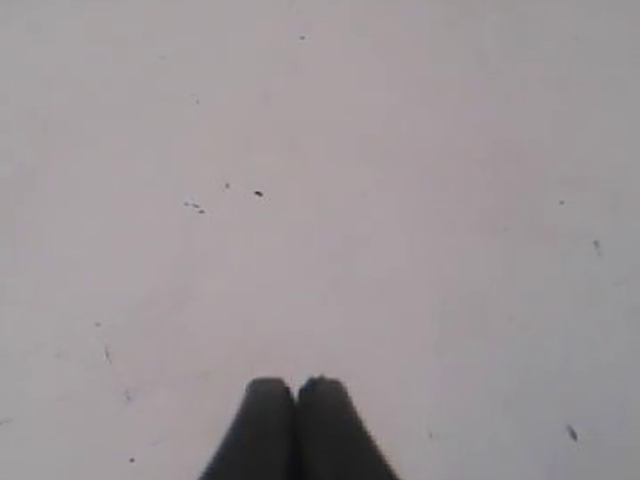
Operator: the depth at the spot at x=318, y=196? Roughly is fine.
Robot: 31 cm
Operator: From this vantage point, how far off is the spot at x=590, y=131? Roughly is fine.
Robot: 34 cm
Operator: Depth reading at the spot at x=393, y=423? Roughly is fine.
Robot: 25 cm
Operator: The spot at x=631, y=199 is how far from the camera? Roughly is fine.
Robot: 32 cm
Operator: In three-dimensional space, how far apart are the spot at x=631, y=199 and the spot at x=545, y=291? Roughly is fine.
Robot: 6 cm
Operator: For this image, determine the depth of the spot at x=545, y=291. Roughly is fine.
Robot: 29 cm
